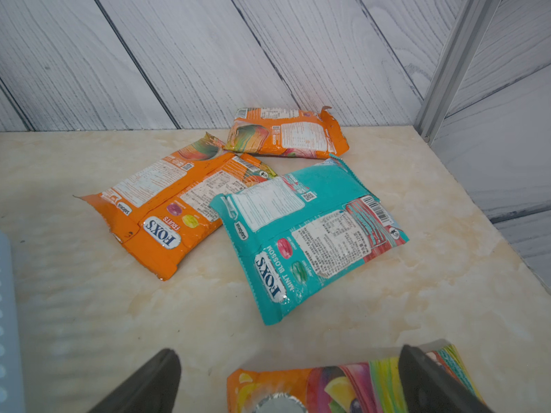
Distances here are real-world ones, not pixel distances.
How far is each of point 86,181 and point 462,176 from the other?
499 millimetres

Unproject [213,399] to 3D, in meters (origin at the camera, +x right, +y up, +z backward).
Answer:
(-0.039, -0.115, -0.145)

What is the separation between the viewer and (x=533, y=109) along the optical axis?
0.840 ft

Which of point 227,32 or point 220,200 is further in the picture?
point 227,32

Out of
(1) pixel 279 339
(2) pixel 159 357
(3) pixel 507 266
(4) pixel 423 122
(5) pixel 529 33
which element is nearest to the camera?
(2) pixel 159 357

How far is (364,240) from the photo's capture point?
204 millimetres

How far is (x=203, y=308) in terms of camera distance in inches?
7.34

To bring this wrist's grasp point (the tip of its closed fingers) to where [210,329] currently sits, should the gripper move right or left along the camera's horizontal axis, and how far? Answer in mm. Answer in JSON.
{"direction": "left", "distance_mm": 56}

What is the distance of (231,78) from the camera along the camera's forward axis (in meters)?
0.359

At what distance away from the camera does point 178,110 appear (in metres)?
0.387

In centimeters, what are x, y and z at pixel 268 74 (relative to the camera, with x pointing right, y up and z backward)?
(-0.9, 18.1, -35.4)

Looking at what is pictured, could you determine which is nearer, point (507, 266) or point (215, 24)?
point (507, 266)

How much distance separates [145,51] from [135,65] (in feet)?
0.082

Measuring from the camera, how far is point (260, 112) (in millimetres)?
348

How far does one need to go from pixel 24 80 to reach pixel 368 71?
498mm

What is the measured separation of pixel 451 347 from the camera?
0.522ft

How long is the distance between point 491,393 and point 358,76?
367mm

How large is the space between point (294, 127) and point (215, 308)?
0.226 metres

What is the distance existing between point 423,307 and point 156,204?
0.862 feet

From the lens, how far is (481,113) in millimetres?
313

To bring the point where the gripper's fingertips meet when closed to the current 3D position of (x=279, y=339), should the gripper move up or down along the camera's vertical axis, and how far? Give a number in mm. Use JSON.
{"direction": "down", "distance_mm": 37}

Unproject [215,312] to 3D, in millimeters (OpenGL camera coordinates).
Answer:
(-47, -79, -184)

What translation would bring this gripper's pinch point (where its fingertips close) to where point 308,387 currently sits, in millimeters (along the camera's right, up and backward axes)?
(13, -45, -39)

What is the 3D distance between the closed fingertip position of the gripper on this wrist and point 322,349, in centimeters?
8.7

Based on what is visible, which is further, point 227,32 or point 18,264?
point 227,32

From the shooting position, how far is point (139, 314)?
18.4 centimetres

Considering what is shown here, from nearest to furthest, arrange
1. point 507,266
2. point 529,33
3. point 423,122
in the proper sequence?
point 507,266, point 529,33, point 423,122
